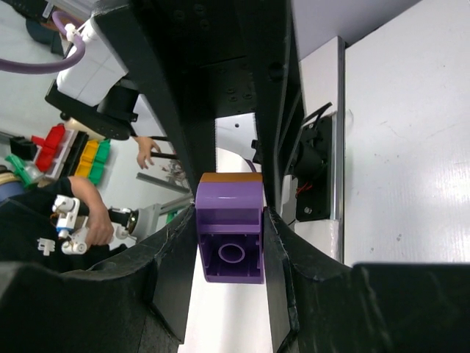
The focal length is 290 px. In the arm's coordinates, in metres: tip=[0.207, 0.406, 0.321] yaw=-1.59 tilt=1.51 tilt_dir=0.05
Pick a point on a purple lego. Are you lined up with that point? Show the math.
Purple lego: pixel (229, 207)
Going straight down, the gripper lands at: (230, 211)
Gap right in the picture ~ 0.013 m
Gap up in the picture ~ -0.006 m
Picture right, in the arm's axes = (cos(yaw), sin(yaw)) = (cos(-1.59), sin(-1.59)) = (-0.019, -1.000)
Picture up, in the arm's axes = (-sin(yaw), cos(yaw)) = (1.000, -0.019)
Move = gap right * picture right + gap up * picture up = 0.013 * (-0.019, -1.000) + (-0.006) * (1.000, -0.019) = (-0.006, -0.013) m
Goal = tip + move = (0.207, 0.406) + (-0.006, -0.013) = (0.201, 0.393) m
Distance to move = sqrt((-0.006)**2 + (-0.013)**2) = 0.014 m
Lined up (within 0.02 m)? 0.014 < 0.02, so yes
